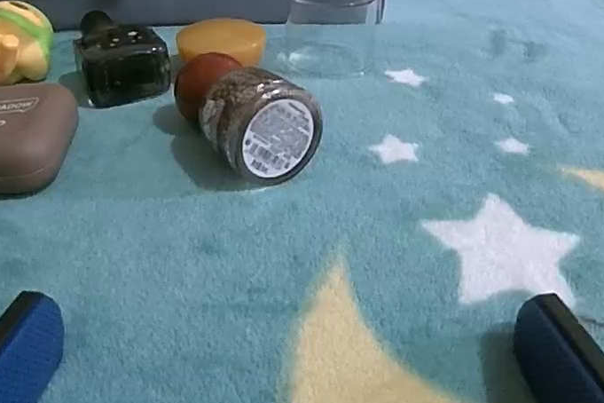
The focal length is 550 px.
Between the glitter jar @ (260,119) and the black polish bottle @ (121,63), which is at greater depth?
the black polish bottle
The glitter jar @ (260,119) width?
3.6 centimetres
